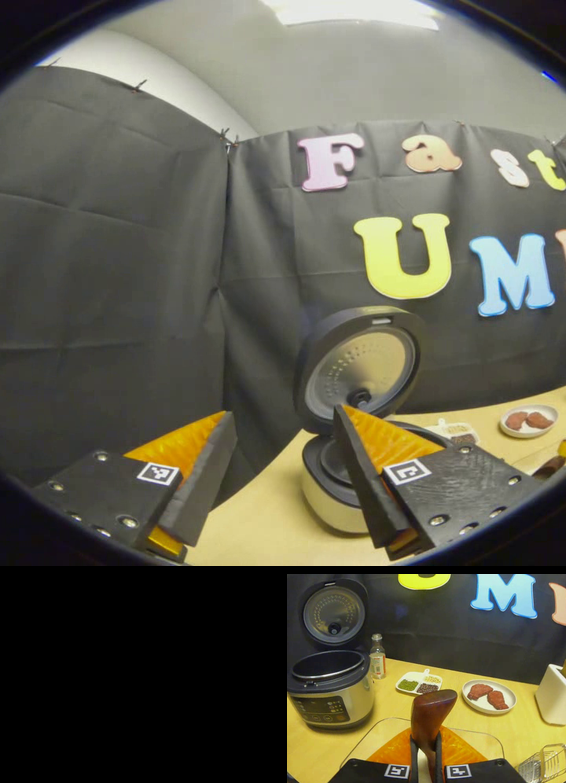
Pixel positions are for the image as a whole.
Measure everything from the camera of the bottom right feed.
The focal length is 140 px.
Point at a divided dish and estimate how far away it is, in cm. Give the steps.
Pixel: (419, 682)
Edges: (395, 686), (442, 679)
Apparent size = sqrt((442 - 395)^2 + (686 - 679)^2) = 48 px
True size: about 18.9 cm
Distance = focal length * true size / apparent size = 140 * 18.9 / 48 = 55.1 cm
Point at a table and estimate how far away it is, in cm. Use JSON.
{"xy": [530, 735], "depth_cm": 26.4}
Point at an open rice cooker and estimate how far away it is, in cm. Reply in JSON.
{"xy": [329, 692], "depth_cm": 20.2}
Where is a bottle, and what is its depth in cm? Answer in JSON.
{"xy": [377, 656], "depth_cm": 50.9}
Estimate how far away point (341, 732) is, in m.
0.27
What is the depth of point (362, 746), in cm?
24.3
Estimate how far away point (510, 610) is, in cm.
58.3
